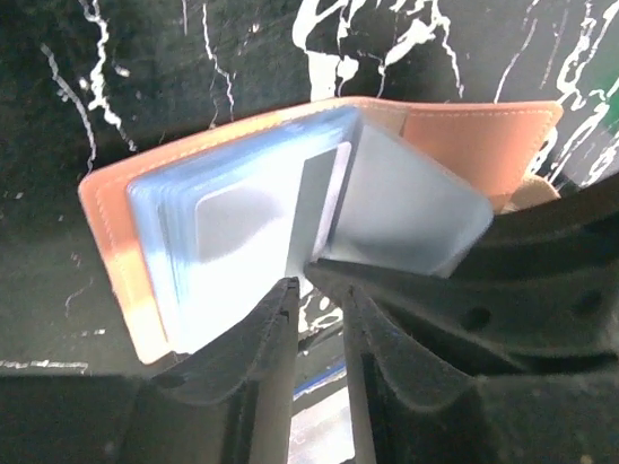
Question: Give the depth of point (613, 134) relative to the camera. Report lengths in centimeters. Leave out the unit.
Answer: 31.8

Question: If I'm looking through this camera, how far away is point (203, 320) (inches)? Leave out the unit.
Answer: 7.7

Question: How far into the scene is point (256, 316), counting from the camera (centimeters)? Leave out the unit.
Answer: 10.9

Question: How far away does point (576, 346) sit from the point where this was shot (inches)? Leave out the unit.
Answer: 4.0

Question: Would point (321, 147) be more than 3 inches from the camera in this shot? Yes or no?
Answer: yes

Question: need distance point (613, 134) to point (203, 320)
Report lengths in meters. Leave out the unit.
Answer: 0.293

